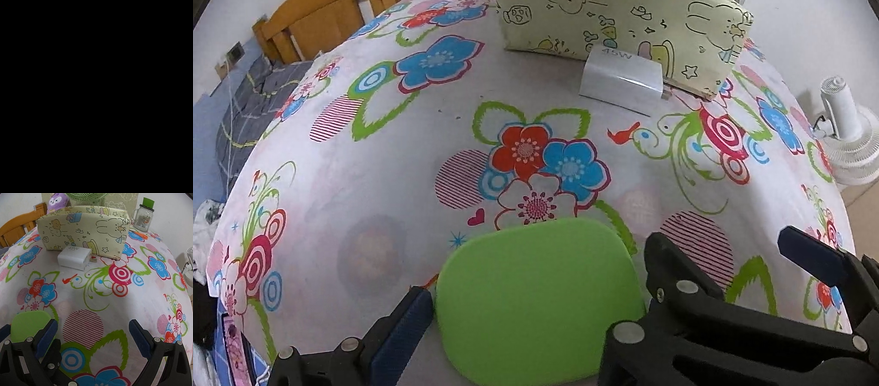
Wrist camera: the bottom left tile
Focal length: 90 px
**Question:** Distance of the yellow cartoon-print fabric box seen at column 83, row 233 from the lens (centimeters)?
**Answer:** 14.7cm

**Question:** Tell me the distance from the camera to point column 125, row 228. (Unit: centimeters)
**Answer:** 12.4cm

**Question:** Give me the range from the camera to point column 105, row 339. (Unit: centimeters)
**Answer:** 11.2cm

